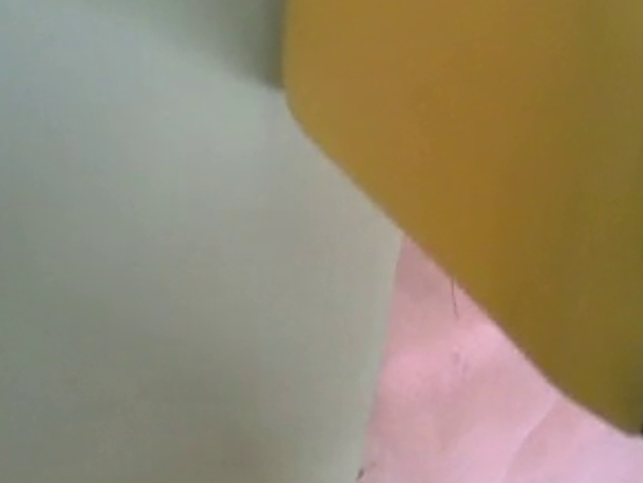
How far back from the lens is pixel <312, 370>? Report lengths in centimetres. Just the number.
8.2
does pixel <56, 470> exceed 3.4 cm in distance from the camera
Yes
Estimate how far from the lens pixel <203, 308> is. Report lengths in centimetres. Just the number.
7.3
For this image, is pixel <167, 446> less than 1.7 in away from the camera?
No
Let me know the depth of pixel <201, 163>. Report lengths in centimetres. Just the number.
7.0
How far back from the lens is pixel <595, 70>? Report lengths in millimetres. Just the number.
37
